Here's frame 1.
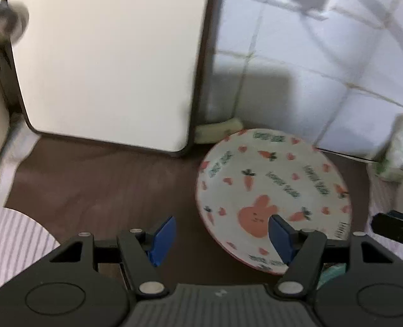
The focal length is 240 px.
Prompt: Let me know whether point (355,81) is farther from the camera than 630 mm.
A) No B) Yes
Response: A

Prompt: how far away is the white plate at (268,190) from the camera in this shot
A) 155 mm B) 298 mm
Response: B

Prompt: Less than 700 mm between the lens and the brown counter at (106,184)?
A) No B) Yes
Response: B

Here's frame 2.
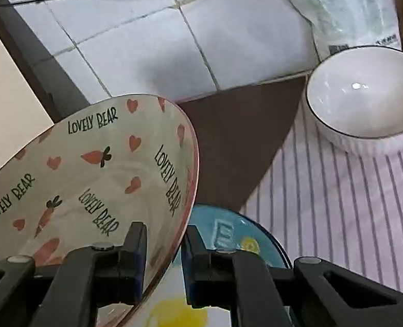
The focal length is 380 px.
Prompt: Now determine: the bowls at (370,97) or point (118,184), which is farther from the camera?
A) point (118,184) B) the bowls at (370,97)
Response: B

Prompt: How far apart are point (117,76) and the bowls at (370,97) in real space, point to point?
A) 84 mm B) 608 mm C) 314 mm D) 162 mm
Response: C

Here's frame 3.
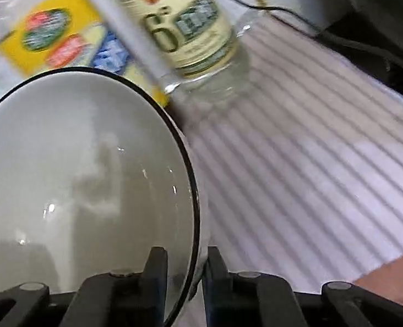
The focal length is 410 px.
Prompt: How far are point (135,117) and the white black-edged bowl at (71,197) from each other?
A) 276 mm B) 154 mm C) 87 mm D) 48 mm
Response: D

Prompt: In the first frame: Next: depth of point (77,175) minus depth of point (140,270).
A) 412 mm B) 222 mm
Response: B

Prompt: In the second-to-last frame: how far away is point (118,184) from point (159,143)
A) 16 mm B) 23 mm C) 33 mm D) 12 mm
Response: C

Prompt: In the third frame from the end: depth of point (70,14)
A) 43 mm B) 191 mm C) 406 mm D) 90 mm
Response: B

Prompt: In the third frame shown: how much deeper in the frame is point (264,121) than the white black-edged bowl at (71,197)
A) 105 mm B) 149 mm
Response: B

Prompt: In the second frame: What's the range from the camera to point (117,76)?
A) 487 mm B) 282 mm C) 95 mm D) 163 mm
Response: A

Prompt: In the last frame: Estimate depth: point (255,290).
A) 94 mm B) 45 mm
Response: A

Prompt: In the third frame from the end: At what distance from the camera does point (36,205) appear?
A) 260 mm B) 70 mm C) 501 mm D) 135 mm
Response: A

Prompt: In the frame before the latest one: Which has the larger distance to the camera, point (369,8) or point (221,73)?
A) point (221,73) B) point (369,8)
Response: A

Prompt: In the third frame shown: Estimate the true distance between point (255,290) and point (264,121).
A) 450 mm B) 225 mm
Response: B

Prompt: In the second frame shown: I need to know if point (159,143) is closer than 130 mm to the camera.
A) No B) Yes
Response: A

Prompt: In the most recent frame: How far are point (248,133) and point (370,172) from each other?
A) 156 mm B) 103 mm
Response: B

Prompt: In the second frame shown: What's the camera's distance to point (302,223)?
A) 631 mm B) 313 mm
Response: B

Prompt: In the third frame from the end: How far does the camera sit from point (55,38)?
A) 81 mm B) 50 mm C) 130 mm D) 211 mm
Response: D

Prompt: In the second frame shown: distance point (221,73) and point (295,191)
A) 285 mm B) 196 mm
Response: B

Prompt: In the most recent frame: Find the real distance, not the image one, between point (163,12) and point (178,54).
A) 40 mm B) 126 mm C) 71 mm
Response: A

